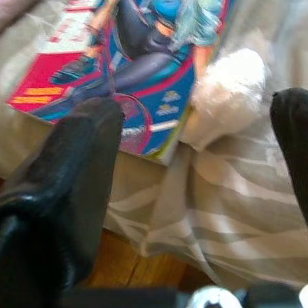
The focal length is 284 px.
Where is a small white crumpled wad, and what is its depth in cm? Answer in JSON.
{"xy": [228, 94], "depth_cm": 16.7}
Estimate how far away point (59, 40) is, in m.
0.245
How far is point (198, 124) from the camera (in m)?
0.182
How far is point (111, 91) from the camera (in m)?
0.215
